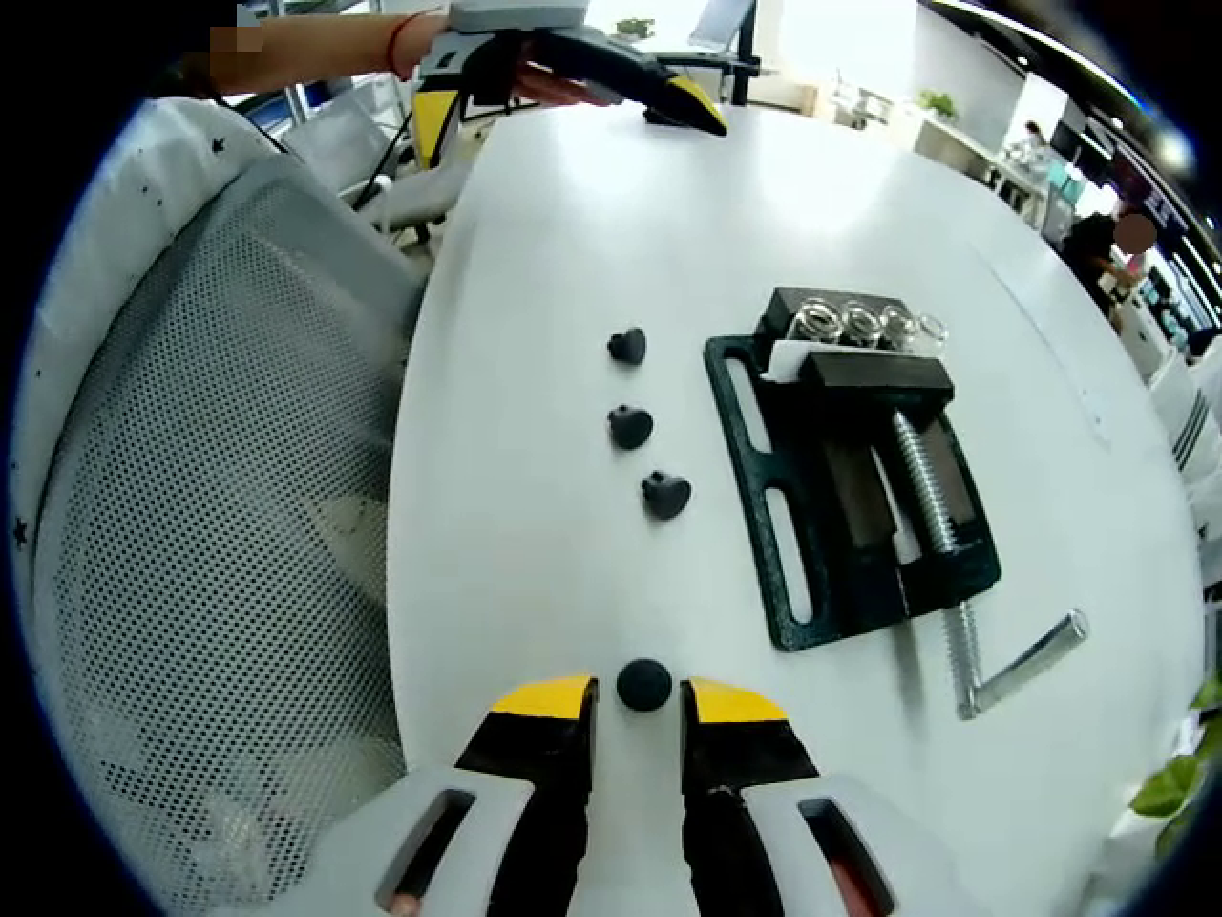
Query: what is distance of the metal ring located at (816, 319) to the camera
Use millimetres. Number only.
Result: 143
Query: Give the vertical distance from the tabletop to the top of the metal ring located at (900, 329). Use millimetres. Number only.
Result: 52
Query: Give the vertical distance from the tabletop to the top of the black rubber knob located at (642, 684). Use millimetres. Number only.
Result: 15
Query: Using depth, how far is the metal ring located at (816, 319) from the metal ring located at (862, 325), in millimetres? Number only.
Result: 22
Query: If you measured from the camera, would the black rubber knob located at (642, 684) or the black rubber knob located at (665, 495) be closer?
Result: black rubber knob located at (642, 684)
